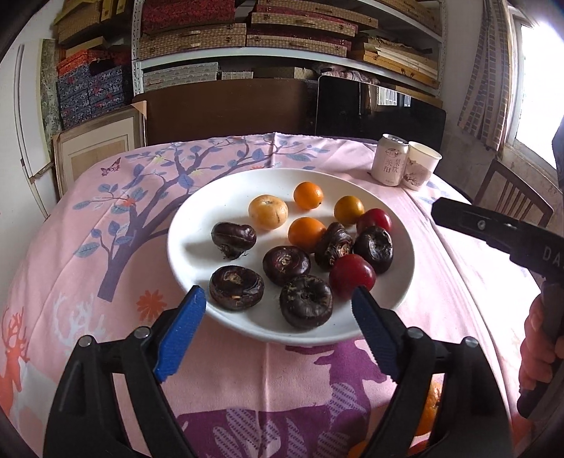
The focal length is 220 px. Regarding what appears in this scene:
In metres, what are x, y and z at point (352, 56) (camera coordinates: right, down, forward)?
(0.393, -0.956, 0.889)

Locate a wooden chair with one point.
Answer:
(511, 196)

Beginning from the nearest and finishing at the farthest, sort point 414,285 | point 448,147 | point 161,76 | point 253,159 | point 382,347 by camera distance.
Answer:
point 382,347
point 414,285
point 253,159
point 161,76
point 448,147

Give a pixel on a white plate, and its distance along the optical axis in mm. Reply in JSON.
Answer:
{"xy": [196, 254], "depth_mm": 203}

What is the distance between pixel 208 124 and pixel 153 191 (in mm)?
807

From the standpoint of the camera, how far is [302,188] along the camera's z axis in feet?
0.881

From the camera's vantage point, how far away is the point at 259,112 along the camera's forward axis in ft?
3.198

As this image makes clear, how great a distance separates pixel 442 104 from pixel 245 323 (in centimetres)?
177.5

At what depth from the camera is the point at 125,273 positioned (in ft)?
0.616

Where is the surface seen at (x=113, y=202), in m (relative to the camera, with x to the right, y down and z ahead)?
(-0.279, -0.046, 0.282)

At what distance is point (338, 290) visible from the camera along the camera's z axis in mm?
179

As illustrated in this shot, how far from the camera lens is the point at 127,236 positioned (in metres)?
0.229

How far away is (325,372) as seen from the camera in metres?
0.138

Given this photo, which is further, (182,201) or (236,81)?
(236,81)

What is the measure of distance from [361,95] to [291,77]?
376 millimetres

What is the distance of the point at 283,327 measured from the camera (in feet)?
0.494

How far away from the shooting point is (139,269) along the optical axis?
194 mm

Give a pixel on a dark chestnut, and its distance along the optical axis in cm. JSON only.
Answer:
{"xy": [305, 306], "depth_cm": 14.8}

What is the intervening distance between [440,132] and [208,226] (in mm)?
1587

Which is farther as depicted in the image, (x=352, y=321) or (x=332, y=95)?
(x=332, y=95)
